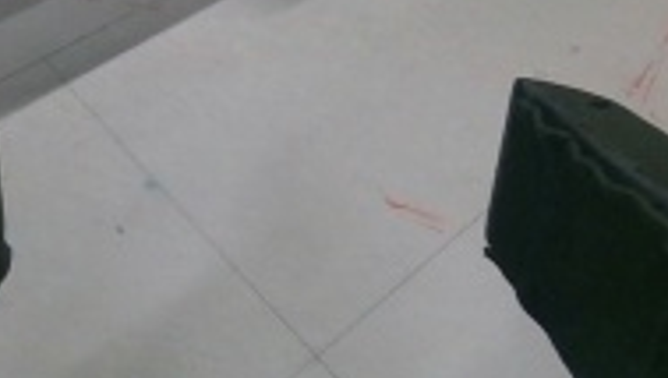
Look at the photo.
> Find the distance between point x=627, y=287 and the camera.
around 88 mm
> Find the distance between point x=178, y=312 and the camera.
around 145 mm
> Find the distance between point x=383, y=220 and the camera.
around 169 mm
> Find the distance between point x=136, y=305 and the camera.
around 144 mm
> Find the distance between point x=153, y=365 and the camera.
around 138 mm
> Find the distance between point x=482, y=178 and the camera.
around 182 mm
